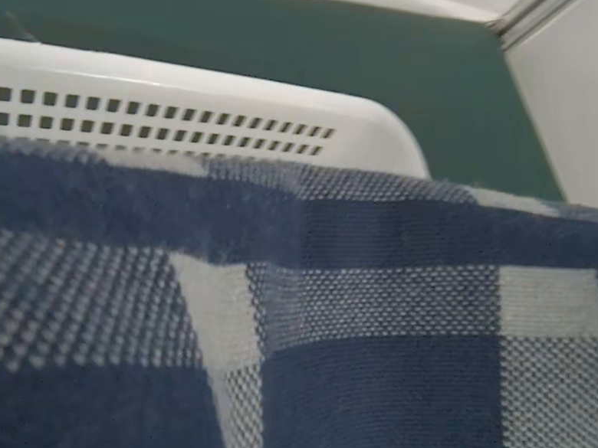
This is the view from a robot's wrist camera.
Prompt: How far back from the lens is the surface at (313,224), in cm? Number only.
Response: 13.2

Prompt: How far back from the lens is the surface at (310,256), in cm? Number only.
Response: 13.0

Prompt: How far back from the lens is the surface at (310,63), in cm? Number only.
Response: 49.0

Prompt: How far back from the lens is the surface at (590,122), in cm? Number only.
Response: 67.3

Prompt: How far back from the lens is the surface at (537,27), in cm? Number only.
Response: 70.5

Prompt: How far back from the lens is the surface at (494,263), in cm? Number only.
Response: 15.7

